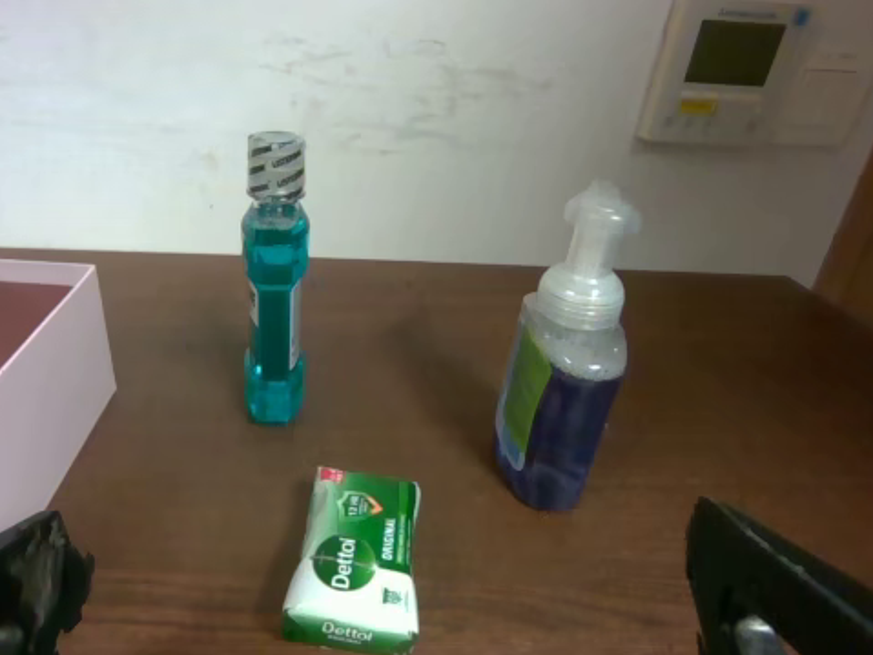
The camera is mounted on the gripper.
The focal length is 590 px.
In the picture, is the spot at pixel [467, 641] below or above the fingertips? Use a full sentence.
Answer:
In the picture, the spot at pixel [467, 641] is below the fingertips.
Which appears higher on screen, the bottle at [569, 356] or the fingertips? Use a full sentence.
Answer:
The bottle at [569, 356] is higher in the photo.
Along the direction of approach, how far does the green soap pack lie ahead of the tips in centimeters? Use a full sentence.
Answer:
The along-axis distance from the fingertips to the green soap pack works out to 10.2 cm.
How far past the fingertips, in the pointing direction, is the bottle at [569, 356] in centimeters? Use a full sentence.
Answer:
For the fingertips to be even with the bottle at [569, 356], the arm must advance 19.1 cm.
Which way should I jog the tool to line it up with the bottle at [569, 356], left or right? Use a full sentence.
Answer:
In the photo, the bottle at [569, 356] is found to the right of the gripper.
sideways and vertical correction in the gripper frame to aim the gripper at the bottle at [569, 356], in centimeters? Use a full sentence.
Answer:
The alignment correction needed for the bottle at [569, 356] in the tool frame is 10.5 cm right and 6.5 cm down.
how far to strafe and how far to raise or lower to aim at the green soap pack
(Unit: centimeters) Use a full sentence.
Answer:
To face the green soap pack head-on, the hand should translate 0.3 cm left and 13.3 cm down.
